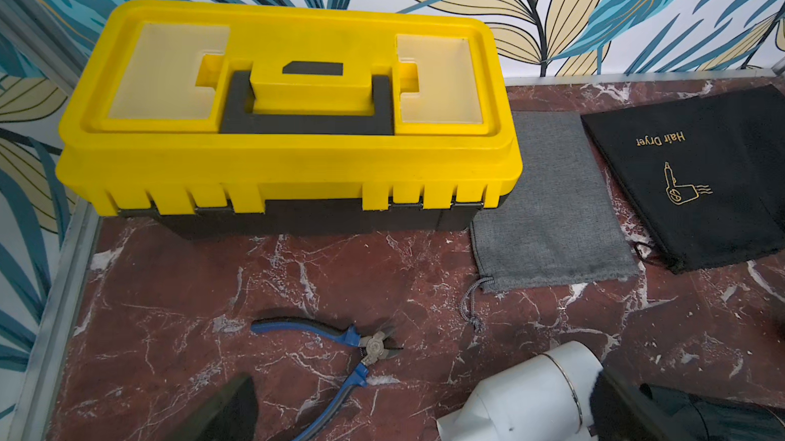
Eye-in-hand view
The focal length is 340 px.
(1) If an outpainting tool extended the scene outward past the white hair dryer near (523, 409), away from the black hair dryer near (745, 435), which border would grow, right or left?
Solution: left
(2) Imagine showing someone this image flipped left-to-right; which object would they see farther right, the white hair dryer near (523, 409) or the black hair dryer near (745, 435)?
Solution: the white hair dryer
